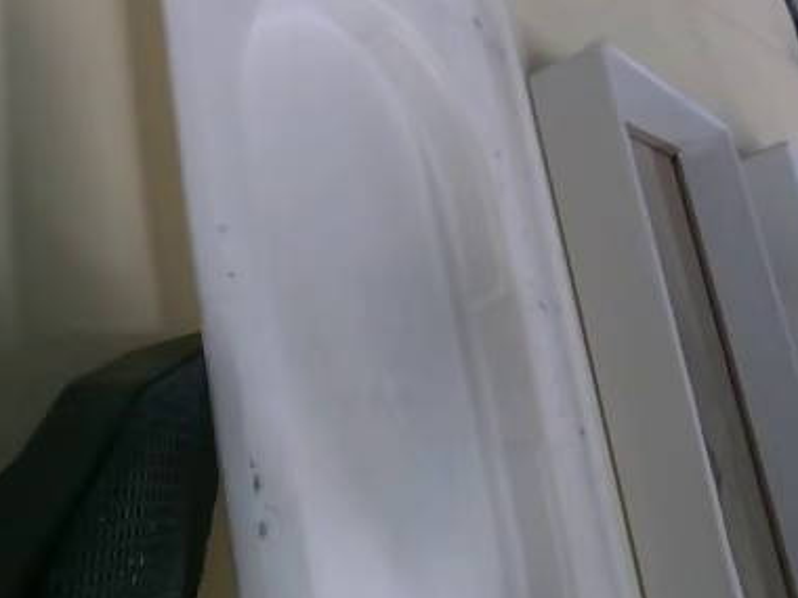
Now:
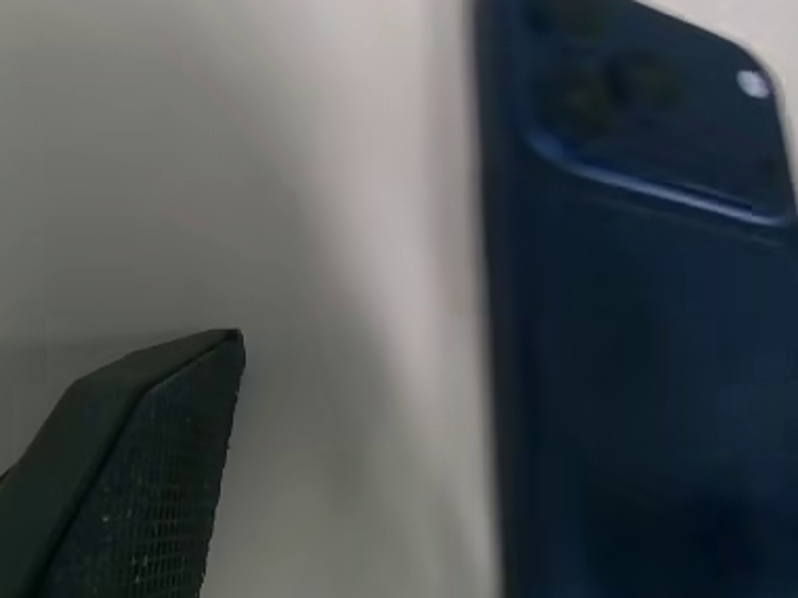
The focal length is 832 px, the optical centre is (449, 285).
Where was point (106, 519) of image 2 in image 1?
on the gripper
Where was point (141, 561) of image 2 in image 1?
on the gripper
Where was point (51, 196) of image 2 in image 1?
out of view
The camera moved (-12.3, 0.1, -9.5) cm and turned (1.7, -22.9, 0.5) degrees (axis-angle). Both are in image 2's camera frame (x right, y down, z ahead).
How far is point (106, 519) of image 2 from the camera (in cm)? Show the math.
Same point in image 1: it moves with the camera, so can't triangulate
Estimated depth ≈ 6.4 cm
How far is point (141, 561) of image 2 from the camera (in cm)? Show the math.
Same point in image 1: it moves with the camera, so can't triangulate
Estimated depth ≈ 7.0 cm
